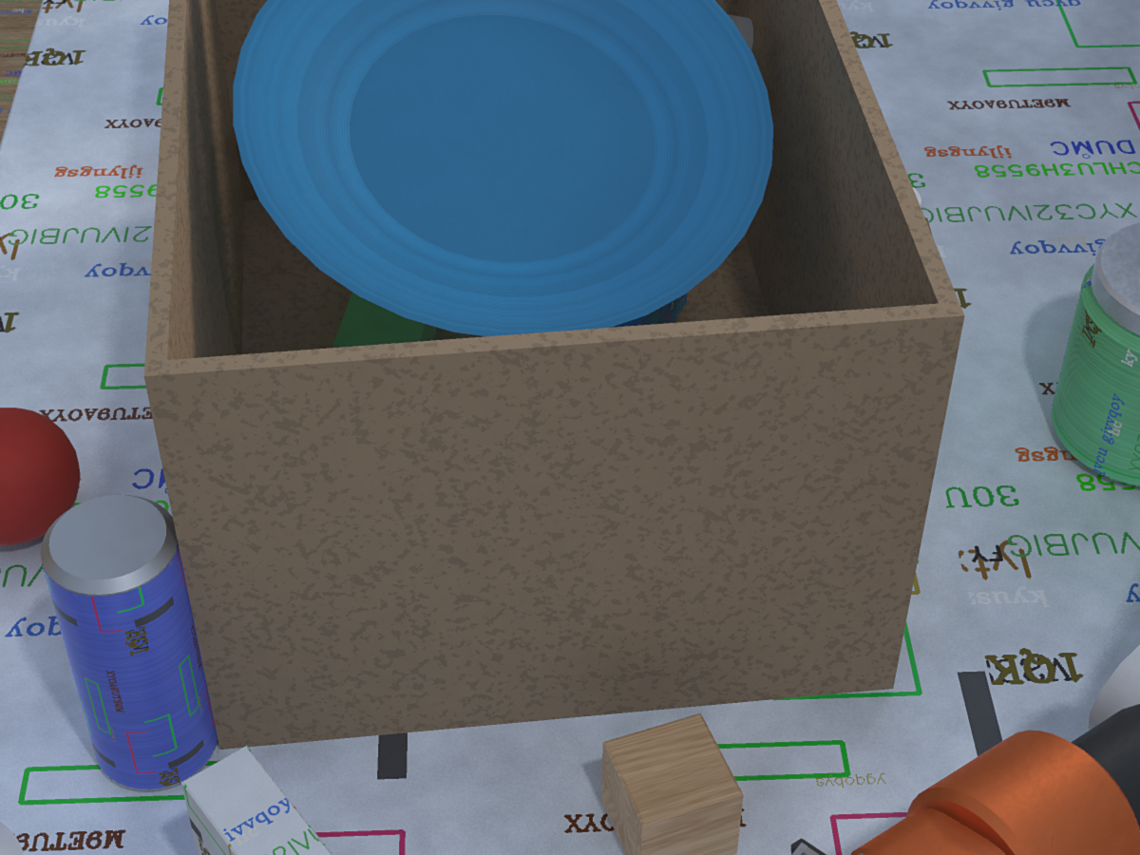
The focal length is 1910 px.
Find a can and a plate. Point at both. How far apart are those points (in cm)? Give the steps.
Can: at (131, 639), depth: about 74.7 cm
Plate: at (505, 152), depth: about 85.6 cm
Difference across the image: about 25.1 cm
Depth difference = 85.6 - 74.7 = 10.9 cm
Straight-line distance = sqrt(difference across the image^2 + depth difference^2) = sqrt(25.1^2 + 10.9^2) = 27.4 cm
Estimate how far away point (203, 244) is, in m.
0.856
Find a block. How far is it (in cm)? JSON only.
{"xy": [671, 791], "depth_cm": 76.7}
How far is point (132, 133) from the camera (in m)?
1.168
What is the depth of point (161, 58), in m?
1.228
